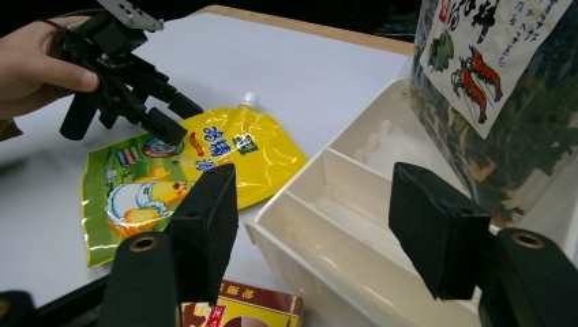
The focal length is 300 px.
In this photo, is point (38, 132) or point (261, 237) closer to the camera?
point (261, 237)

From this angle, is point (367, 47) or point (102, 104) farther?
point (367, 47)

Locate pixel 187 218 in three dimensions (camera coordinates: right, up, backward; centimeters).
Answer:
(-2.3, -1.3, -6.8)

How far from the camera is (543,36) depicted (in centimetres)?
12.9

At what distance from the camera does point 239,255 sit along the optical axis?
237mm

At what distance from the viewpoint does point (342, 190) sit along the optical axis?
236 millimetres

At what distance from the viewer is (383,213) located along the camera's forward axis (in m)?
0.222

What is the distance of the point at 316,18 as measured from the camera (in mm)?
1675

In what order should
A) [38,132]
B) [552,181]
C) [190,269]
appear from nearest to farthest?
[190,269] < [552,181] < [38,132]

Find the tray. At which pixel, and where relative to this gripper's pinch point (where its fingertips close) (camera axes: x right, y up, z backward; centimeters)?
(355,205), offset (4.5, -2.7, -12.8)

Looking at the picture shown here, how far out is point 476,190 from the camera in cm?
18.5

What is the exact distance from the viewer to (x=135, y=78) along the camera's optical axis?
0.325 metres

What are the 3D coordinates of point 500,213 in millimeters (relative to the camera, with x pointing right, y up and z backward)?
(124, -29, -172)

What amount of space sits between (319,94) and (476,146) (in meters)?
0.224

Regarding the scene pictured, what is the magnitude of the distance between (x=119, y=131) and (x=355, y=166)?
1.009ft

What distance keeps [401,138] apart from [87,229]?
301mm

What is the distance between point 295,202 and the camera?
196 millimetres

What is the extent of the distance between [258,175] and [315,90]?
0.159 meters
